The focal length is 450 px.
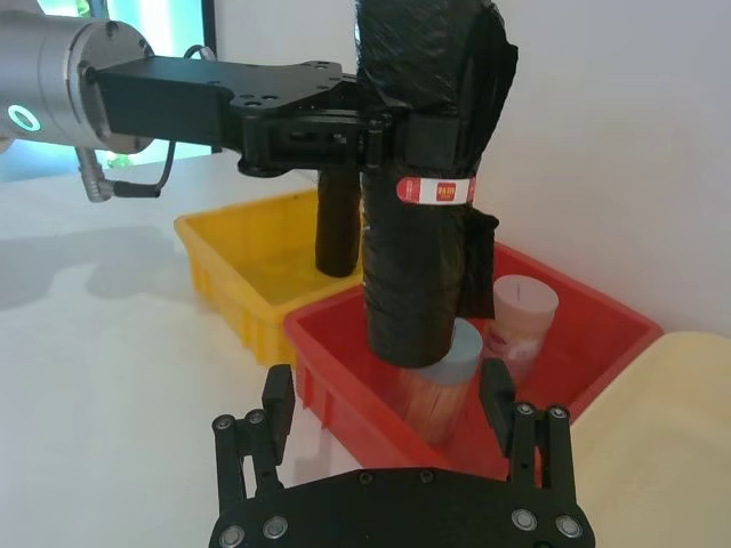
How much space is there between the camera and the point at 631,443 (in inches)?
13.25

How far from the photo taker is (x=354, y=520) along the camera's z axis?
9.9cm

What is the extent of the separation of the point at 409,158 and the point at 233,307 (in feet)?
0.814

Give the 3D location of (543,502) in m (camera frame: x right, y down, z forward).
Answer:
(0.040, 0.052, 0.101)

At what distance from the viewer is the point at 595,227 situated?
1.357 feet

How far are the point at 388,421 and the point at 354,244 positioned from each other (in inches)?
9.90

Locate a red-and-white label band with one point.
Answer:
[433,190]

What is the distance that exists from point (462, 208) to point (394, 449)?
0.431 ft

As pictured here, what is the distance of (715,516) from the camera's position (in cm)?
29.3

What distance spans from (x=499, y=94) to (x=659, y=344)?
25.4cm

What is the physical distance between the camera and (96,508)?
261 mm

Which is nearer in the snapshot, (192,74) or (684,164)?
(192,74)

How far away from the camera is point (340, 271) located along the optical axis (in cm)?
48.2

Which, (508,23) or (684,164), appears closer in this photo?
(684,164)

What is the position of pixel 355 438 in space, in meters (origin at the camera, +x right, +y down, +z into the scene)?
(-0.007, 0.107, 0.289)

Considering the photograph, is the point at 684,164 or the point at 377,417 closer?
the point at 377,417

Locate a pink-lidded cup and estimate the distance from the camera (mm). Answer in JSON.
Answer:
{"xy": [520, 309], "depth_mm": 330}

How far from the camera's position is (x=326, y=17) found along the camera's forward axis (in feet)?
1.979

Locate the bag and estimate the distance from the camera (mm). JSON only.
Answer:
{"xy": [423, 263], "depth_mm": 196}

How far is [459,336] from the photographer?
29.4cm
